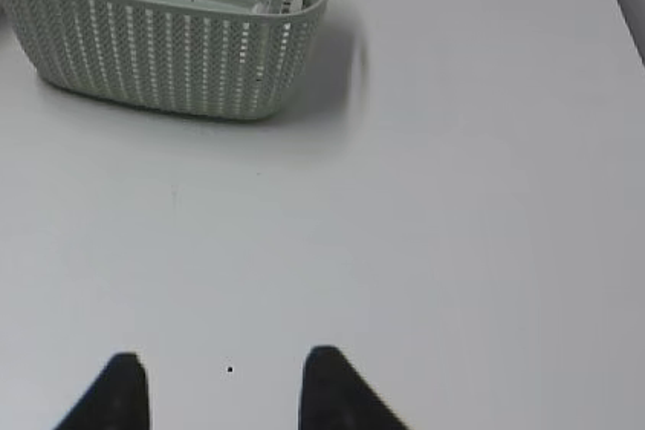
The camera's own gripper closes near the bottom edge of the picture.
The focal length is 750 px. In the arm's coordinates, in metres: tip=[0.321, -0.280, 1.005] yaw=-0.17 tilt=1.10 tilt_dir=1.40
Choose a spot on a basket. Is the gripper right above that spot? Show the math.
Basket: at (171, 16)
Where the gripper would land: below the picture
Offset right in the picture ≈ -0.024 m
Offset up in the picture ≈ 0.298 m
Picture right, in the arm's axes = (cos(yaw), sin(yaw)) = (cos(-0.17), sin(-0.17)) = (0.986, -0.169)
Picture up, in the arm's axes = (-sin(yaw), cos(yaw)) = (0.169, 0.986)
Move = offset right × picture right + offset up × picture up = -0.024 × (0.986, -0.169) + 0.298 × (0.169, 0.986) = (0.027, 0.298) m
Target = tip + move = (0.321, -0.280) + (0.027, 0.298) = (0.348, 0.018) m
Length of the move = √(0.027² + 0.298²) = 0.299 m
Lined up (within 0.02 m)? 0.299 ≥ 0.02, so no
